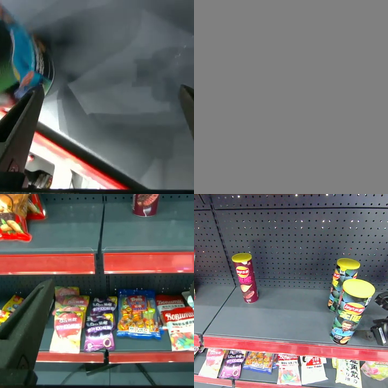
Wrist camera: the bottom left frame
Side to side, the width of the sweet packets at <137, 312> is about 15.7 cm.
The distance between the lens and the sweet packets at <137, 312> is 70.7 cm.
